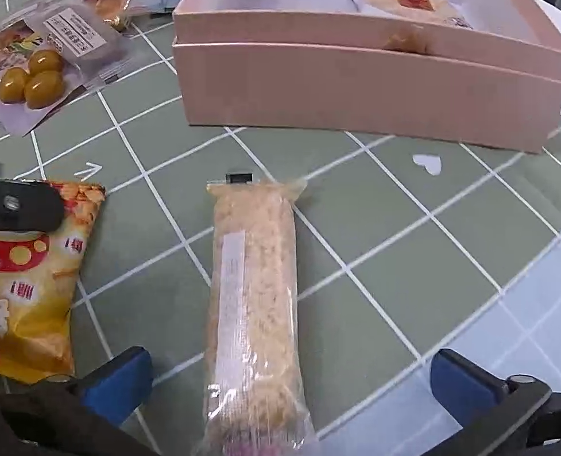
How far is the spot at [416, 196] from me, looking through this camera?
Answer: 0.198 m.
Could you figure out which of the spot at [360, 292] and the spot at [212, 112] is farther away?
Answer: The spot at [212, 112].
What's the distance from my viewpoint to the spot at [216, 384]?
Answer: 0.118 m.
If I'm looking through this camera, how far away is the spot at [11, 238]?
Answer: 0.152 m.
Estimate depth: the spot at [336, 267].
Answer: 0.177 m.
